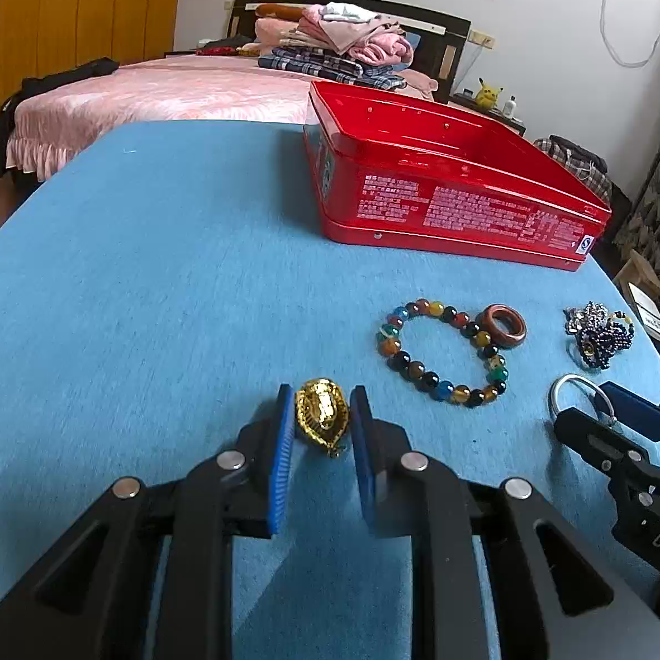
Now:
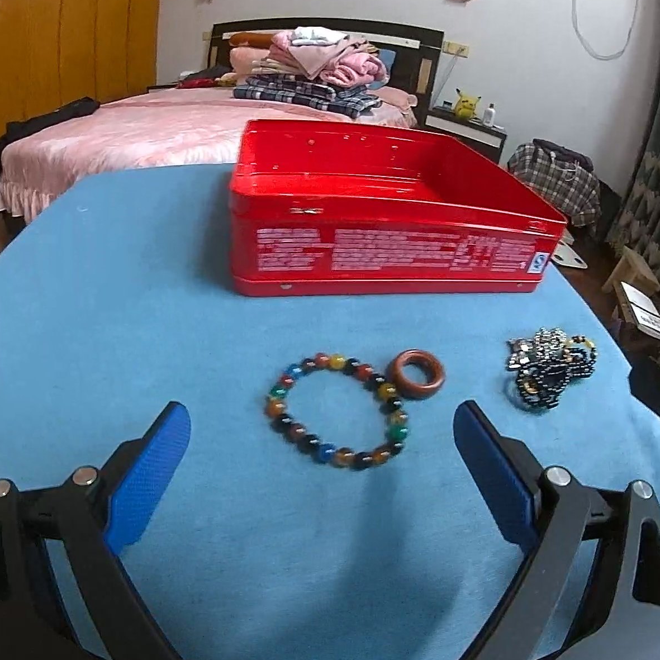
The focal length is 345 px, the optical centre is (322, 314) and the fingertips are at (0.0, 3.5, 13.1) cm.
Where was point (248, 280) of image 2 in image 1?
[344, 226]
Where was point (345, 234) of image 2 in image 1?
[441, 192]
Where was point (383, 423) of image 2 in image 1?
[482, 367]
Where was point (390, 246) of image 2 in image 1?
[475, 209]
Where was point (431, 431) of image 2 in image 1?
[518, 377]
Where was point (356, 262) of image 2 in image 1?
[444, 220]
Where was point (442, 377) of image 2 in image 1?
[524, 331]
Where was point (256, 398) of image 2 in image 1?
[367, 338]
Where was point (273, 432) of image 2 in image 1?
[390, 371]
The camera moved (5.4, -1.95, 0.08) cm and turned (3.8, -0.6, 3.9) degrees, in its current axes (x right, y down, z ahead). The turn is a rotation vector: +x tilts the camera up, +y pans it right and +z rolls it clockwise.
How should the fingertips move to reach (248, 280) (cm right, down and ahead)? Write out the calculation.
In image 1: (344, 226)
Lens distortion: small
Corrected for the turn = (344, 226) rotated by (-3.8, 0.6, -3.9) degrees = (342, 249)
Disparity in x = 342 - 248 = 94 px
Pixels from centre = 342 - 322 = 20 px
Depth = (focal length * move right - pixels from centre * move ahead) / disparity = (345 * 5.4 - 20 * 0.08) / 94 = (1863 - 1.6) / 94 = 1861.4 / 94 = 19.8 cm
Right of the camera = (x - centre x) * depth / focal length = (248 - 322) * 19.8 / 345 = -4.2 cm
Down from the camera = (y - centre y) * depth / focal length = (280 - 314) * 19.8 / 345 = -2.0 cm
Offset = (right, down, depth) - fingertips = (-4.2, -2.0, 19.8) - (0.0, 3.5, 13.1) = (-4.2, -5.5, 6.7) cm
Would the fingertips close on that exact spot? no
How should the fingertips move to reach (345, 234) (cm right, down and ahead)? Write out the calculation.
In image 1: (441, 192)
Lens distortion: too large to triangulate
Depth ~ 18.7 cm
Right of the camera = (x - centre x) * depth / focal length = (345 - 322) * 18.7 / 345 = 1.2 cm
Down from the camera = (y - centre y) * depth / focal length = (234 - 314) * 18.7 / 345 = -4.3 cm
Offset = (right, down, depth) - fingertips = (1.2, -4.3, 18.7) - (0.0, 3.5, 13.1) = (1.2, -7.8, 5.6) cm
Would the fingertips close on that exact spot? no
